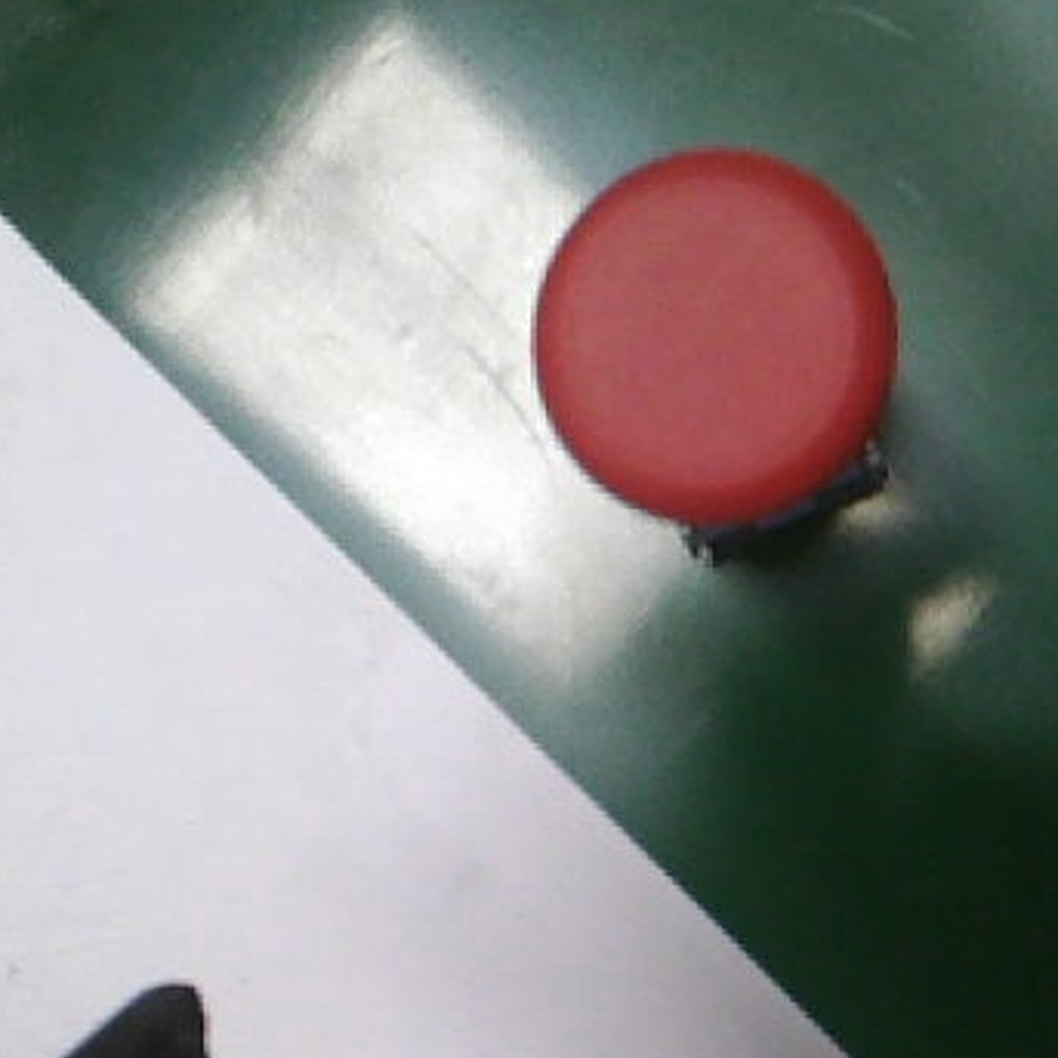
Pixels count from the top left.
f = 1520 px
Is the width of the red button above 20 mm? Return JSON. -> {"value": true}
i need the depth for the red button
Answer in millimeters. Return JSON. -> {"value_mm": 137}
